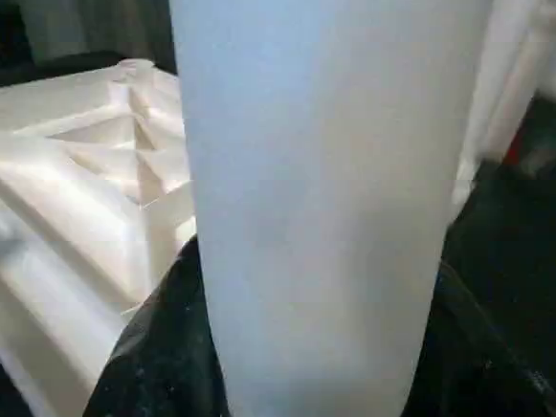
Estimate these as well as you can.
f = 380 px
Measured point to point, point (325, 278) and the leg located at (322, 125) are 23 millimetres apart.
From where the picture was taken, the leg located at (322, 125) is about 46 millimetres away.
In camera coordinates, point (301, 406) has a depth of 67 millimetres.
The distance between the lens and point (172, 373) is 61 millimetres.
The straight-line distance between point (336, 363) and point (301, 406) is 12 millimetres.
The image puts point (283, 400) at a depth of 67 millimetres.
